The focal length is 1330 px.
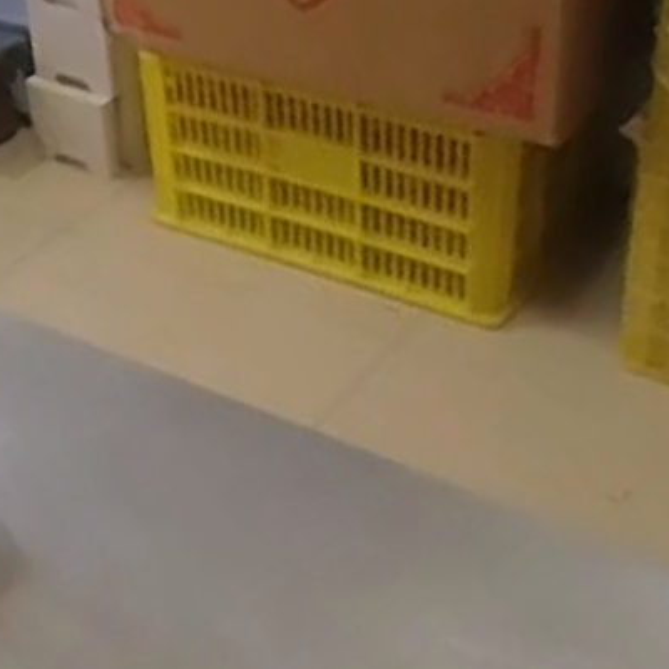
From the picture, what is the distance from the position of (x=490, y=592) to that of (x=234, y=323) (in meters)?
1.383

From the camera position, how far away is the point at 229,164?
2088mm

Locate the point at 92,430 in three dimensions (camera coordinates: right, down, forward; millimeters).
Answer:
(-131, 52, 718)

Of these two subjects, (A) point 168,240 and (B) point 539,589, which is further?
(A) point 168,240

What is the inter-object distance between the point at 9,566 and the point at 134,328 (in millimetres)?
1435

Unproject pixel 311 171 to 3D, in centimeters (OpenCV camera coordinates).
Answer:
(-3.4, -25.0, 202.7)

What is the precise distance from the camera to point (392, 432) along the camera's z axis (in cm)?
196.7

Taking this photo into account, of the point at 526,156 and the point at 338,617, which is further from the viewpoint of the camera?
the point at 526,156

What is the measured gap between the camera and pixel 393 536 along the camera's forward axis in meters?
0.675

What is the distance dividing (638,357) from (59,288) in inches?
36.58

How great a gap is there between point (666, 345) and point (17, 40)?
49.90 inches

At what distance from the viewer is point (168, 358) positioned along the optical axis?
6.617 ft

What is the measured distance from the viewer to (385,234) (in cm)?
201.3

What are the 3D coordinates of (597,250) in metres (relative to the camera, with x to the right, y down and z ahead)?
(0.373, -0.121, 1.912)

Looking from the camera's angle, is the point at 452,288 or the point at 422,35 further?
the point at 452,288

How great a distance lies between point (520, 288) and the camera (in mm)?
2007

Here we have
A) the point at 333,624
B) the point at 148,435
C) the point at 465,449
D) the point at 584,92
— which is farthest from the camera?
the point at 465,449

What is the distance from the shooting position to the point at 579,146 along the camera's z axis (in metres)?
1.780

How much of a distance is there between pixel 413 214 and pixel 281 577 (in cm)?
136.2

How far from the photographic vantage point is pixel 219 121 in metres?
2.061

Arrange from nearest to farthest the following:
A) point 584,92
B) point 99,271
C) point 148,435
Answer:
point 148,435
point 584,92
point 99,271

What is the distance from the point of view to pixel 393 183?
1.969 meters

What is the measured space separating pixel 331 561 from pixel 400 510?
0.169ft
